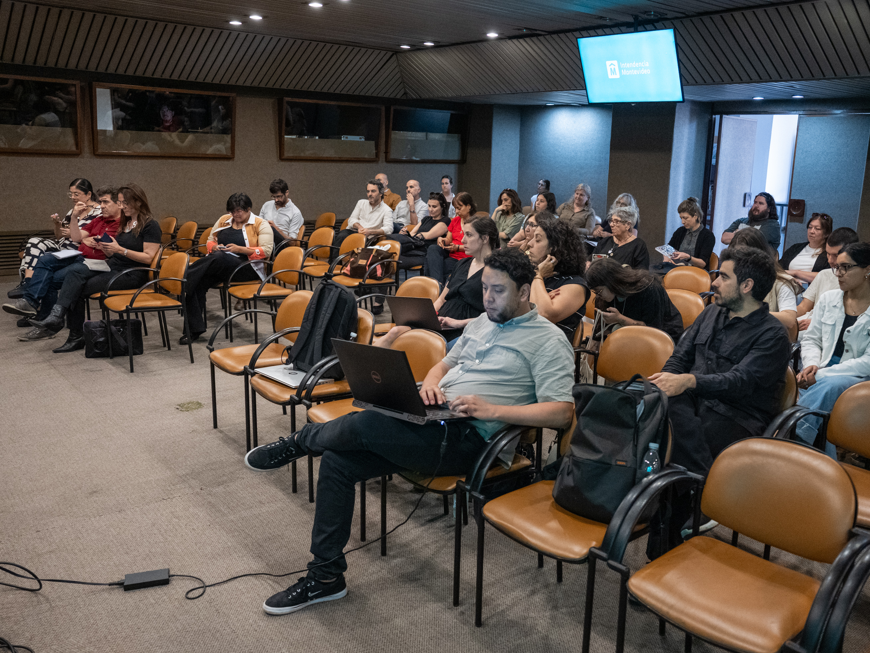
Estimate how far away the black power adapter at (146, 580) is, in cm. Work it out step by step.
Endpoints: (123, 582), (169, 575)
Real span ≈ 18.8 cm
Apparent span = sqrt((169 - 123)^2 + (582 - 575)^2) = 47 px
Focal length ≈ 730 px
Distance = focal length * real span / apparent span = 730 * 18.8 / 47 = 292.0 cm
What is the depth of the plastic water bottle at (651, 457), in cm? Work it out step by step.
Endpoints: (652, 442), (644, 477)
Real span ≈ 12.2 cm
Apparent span = sqrt((652 - 644)^2 + (477 - 442)^2) = 36 px
Distance = focal length * real span / apparent span = 730 * 12.2 / 36 = 247.4 cm
